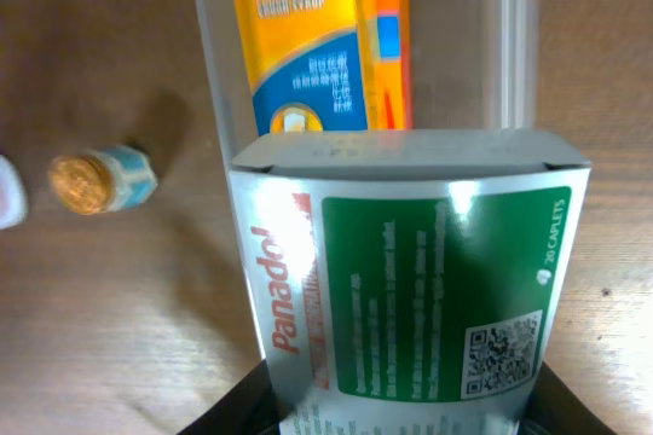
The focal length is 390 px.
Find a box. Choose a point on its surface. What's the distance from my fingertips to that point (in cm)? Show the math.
Where the fingertips would meet: pixel (382, 360), depth ≈ 9.5 cm
Box: pixel (406, 227), depth ≈ 5.6 cm
Forward = object depth - fingertip depth = 5.6 - 9.5 = -3.9 cm
Right of the fingertips ≈ 0.4 cm
Down from the fingertips ≈ -3.3 cm
Straight-line distance = √(forward² + right² + down²) = √((-3.9)² + 0.4² + (-3.3)²) = 5.1 cm
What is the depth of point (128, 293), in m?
0.343
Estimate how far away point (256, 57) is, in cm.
17.9
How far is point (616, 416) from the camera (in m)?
0.289
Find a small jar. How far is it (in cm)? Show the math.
Location: (103, 180)
Edges: (98, 151), (108, 210)
Size in the image = √((108 - 98)² + (210 - 151)²) = 60 px
True size ≈ 4.1 cm
Depth = focal length · true size / size in the image = 390 · 4.1 / 60 = 26.6 cm
